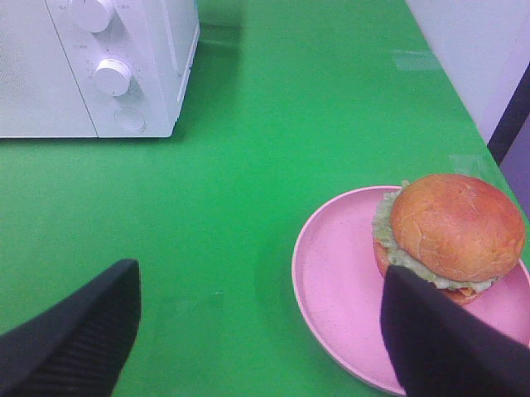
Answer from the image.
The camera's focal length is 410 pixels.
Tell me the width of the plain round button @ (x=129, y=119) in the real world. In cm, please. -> 3.4 cm.
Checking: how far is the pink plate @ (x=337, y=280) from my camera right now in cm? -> 37.4 cm.
